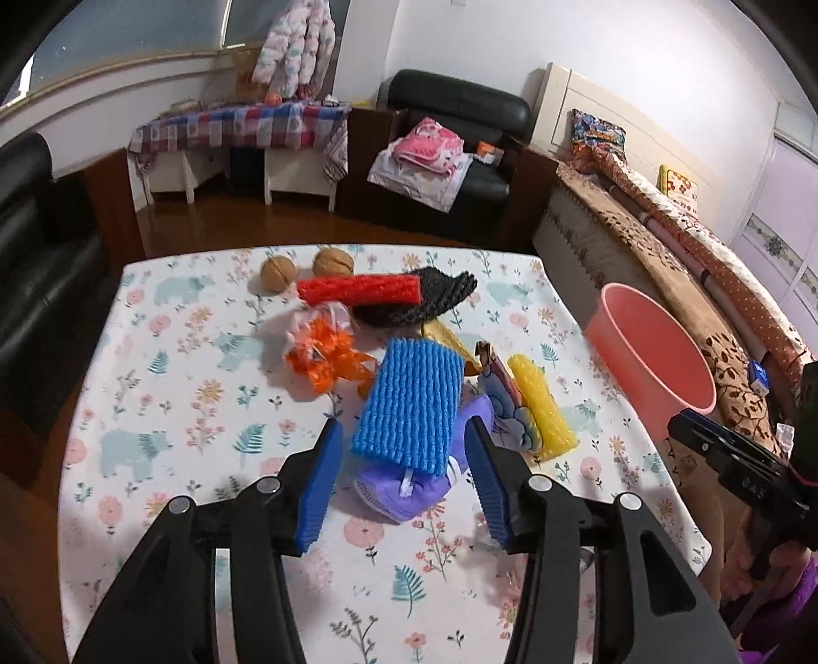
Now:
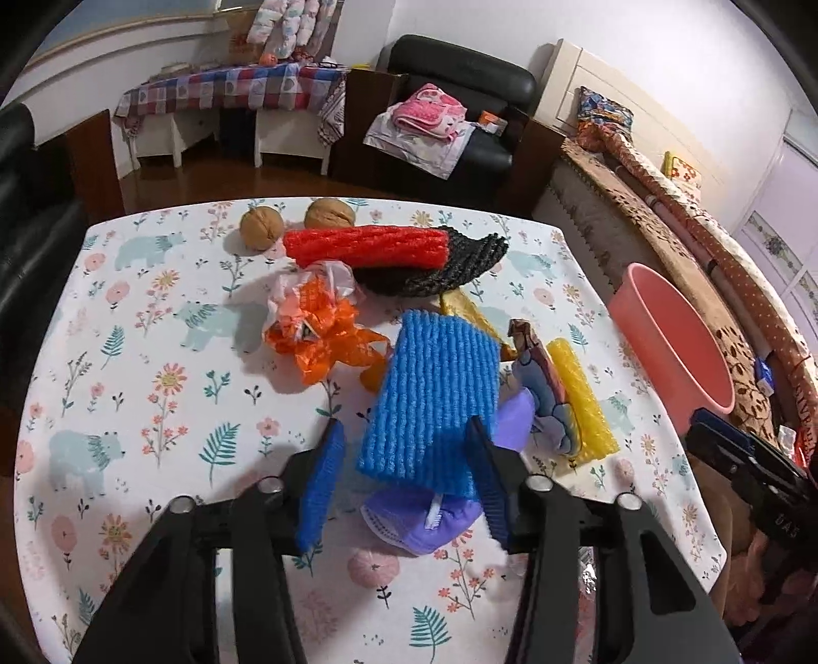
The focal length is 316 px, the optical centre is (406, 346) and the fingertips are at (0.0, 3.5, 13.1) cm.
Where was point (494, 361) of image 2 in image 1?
[458, 375]
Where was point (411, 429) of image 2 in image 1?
[390, 422]
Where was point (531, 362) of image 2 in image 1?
[491, 374]
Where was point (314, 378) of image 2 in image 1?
[322, 389]
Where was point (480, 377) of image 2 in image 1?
[446, 387]
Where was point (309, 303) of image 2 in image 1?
[317, 334]
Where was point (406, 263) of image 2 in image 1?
[390, 301]
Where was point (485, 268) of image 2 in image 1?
[457, 301]
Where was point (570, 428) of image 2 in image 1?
[529, 428]
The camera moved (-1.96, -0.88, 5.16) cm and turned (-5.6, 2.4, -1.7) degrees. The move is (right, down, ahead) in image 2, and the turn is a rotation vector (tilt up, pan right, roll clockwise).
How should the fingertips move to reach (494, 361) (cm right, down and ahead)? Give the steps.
In image 1: (458, 375)
Lens distortion: small
Corrected for the turn = (458, 375) rotated by (5.6, -2.4, 1.7) degrees = (444, 345)
Disparity in x = 444 − 494 = -50 px
Pixels from centre = 444 − 406 = 38 px
Depth = (focal length × move right − pixels from centre × move ahead) ÷ disparity = (316 × (-1.96) − 38 × 5.16) ÷ (-50) = (-619.36 − 196.08) ÷ (-50) = -815.44 ÷ (-50) = 16.3 cm
Right of the camera ≈ 4.7 cm
Down from the camera ≈ 0.8 cm
From the fingertips = (right, down, depth) − fingertips = (4.7, 0.8, 16.3) − (0.0, 3.5, 13.1) = (4.7, -2.7, 3.2) cm
Between the fingers? no
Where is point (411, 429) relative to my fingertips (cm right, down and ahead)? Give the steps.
In image 1: (390, 422)
Lens distortion: small
Corrected for the turn = (390, 422) rotated by (5.6, -2.4, 1.7) degrees = (375, 389)
Disparity in y = 389 − 429 = -40 px
Pixels from centre = 389 − 346 = 43 px
Depth = (focal length × move down − pixels from centre × move ahead) ÷ disparity = (316 × (-0.88) − 43 × 5.16) ÷ (-40) = (-278.08 − 221.88) ÷ (-40) = -499.96 ÷ (-40) = 12.5 cm
Right of the camera = (x − centre x) × depth ÷ focal length = (411 − 406) × 12.5 ÷ 316 = 0.2 cm
Down from the camera = (y − centre y) × depth ÷ focal length = (429 − 346) × 12.5 ÷ 316 = 3.3 cm
From the fingertips = (right, down, depth) − fingertips = (0.2, 3.3, 12.5) − (0.0, 3.5, 13.1) = (0.2, -0.2, -0.6) cm
Between the fingers? yes
